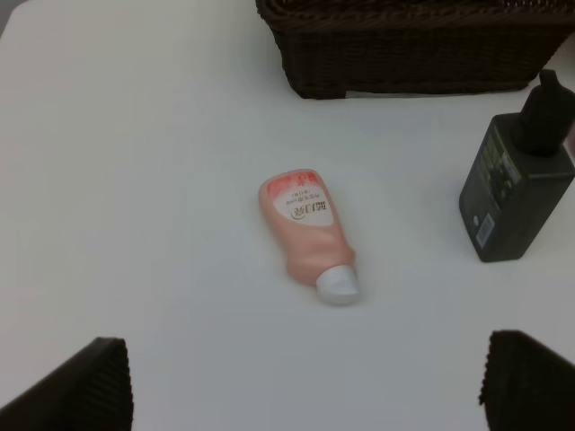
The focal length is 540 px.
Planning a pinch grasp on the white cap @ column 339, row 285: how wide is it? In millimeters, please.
28 millimeters

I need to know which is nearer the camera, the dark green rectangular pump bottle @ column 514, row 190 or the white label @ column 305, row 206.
the dark green rectangular pump bottle

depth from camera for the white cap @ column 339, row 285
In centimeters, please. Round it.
38 centimeters

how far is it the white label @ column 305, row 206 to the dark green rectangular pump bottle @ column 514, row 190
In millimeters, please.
146 millimeters

